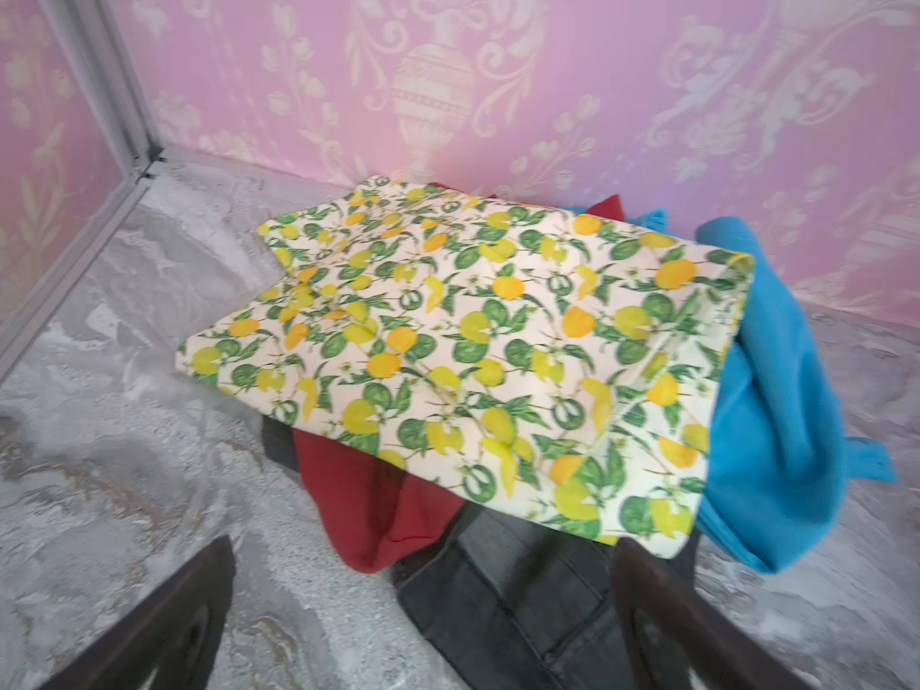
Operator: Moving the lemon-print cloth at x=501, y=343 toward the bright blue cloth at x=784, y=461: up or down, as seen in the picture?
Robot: down
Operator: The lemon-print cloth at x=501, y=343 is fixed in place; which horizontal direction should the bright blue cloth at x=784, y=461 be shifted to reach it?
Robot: left
